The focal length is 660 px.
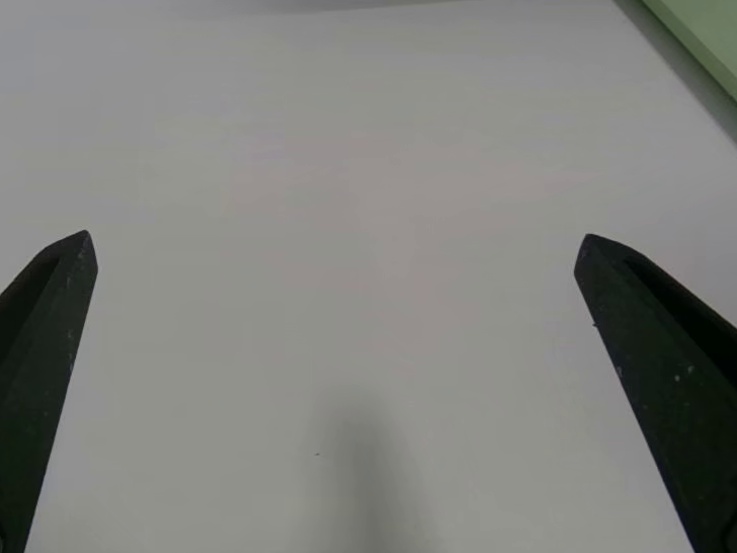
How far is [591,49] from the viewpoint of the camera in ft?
1.20

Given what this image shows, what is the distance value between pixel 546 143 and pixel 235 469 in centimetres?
20.2

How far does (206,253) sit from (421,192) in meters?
0.09

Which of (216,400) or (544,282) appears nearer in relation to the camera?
(216,400)

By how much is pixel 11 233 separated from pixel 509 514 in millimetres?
225

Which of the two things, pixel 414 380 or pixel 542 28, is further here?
pixel 542 28

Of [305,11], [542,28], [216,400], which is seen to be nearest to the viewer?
[216,400]

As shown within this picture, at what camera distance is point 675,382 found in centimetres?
9.7

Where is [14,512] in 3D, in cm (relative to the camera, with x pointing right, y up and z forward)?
(-4.5, -3.0, 7.8)

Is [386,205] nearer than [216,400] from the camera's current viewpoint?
No

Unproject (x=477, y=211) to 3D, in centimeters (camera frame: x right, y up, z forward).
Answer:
(4.3, 2.7, 27.3)

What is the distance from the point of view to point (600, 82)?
0.34 meters

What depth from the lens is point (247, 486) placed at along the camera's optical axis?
0.619 ft

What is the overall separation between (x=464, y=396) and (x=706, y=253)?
0.11 meters

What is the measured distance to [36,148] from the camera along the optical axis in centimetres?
30.9

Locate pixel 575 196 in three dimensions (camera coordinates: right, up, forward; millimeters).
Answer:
(83, 33, 279)

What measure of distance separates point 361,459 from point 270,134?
17.7 centimetres

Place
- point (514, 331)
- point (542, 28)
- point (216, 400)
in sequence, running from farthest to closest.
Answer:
point (542, 28), point (514, 331), point (216, 400)

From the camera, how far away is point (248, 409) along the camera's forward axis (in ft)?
0.68

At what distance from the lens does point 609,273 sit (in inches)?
4.57

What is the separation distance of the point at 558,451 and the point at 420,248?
92 millimetres

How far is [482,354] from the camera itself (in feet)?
0.73

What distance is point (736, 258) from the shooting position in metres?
0.25
